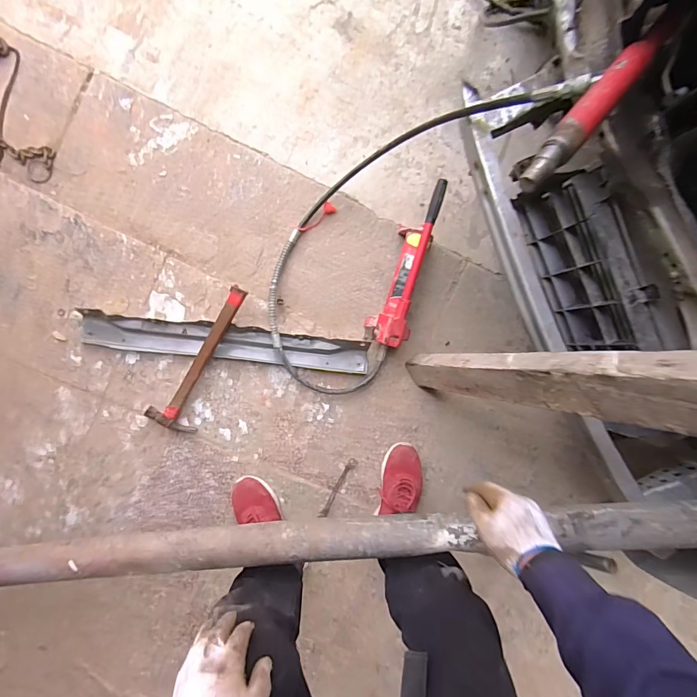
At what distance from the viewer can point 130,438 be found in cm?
98.8

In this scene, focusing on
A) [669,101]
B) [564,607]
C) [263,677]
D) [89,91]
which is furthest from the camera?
[89,91]

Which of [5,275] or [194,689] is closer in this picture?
[194,689]

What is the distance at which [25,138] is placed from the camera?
915mm

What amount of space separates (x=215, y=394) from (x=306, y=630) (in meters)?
0.69

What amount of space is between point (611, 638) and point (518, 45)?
4.631ft

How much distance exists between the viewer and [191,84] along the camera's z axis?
0.96 meters

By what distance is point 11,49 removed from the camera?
0.89 meters

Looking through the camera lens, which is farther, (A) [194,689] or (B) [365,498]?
(B) [365,498]

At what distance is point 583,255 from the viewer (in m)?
0.74

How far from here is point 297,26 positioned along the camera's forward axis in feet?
3.41

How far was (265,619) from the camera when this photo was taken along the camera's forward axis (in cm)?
62.1

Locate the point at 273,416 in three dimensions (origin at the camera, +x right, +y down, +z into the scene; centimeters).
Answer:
(-19.1, 17.3, 101.6)

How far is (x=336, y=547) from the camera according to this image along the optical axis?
710mm

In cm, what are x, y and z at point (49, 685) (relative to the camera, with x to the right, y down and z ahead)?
(-78.7, 88.8, 104.5)

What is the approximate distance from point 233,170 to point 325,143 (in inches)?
9.60

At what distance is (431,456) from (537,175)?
779 millimetres

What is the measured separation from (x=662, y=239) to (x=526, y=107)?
32.5cm

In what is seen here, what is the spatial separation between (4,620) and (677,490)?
5.117 feet

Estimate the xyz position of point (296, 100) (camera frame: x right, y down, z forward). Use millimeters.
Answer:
(-132, -629, 1006)

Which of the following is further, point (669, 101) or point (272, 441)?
point (272, 441)

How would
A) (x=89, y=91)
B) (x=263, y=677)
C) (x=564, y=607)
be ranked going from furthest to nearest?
(x=89, y=91) → (x=263, y=677) → (x=564, y=607)

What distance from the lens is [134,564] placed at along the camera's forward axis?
2.486ft
